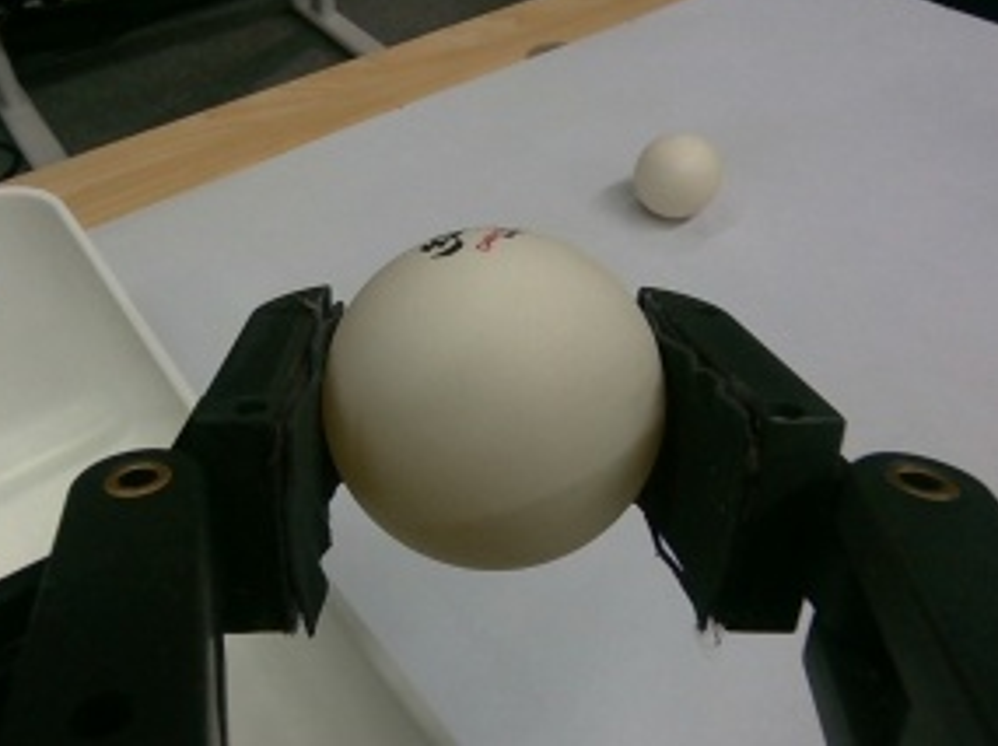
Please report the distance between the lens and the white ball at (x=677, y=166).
13.8 inches.
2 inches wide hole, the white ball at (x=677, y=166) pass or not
Yes.
